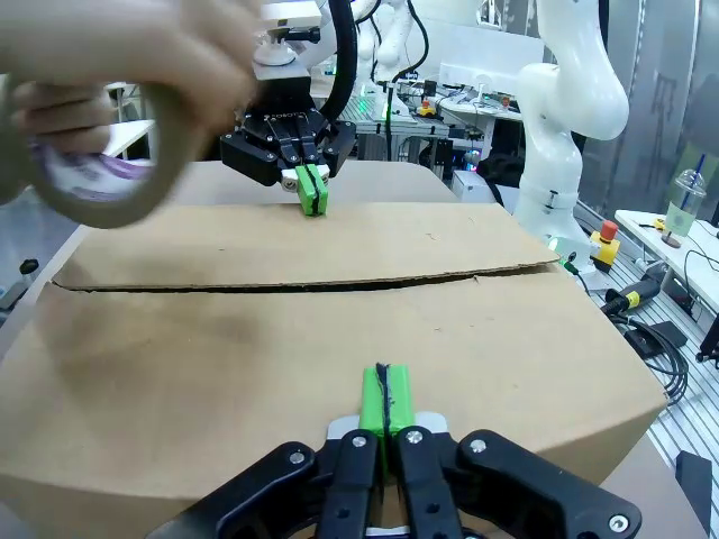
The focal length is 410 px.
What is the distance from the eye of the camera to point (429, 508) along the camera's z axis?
0.263ft

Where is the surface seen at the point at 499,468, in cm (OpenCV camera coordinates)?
(3.7, 4.7, 8.8)

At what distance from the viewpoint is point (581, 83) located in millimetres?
525

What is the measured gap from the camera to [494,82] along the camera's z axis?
238.3cm

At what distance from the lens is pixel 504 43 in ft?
7.652

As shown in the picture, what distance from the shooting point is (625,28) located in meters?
1.969

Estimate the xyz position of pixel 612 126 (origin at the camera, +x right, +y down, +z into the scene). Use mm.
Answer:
(431, -250, 541)

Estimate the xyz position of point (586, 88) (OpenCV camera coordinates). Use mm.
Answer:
(376, -302, 523)

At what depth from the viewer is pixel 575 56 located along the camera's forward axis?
515 millimetres

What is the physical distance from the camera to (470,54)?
7.934 feet

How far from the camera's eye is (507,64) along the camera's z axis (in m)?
2.380

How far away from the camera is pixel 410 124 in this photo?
197.6 cm
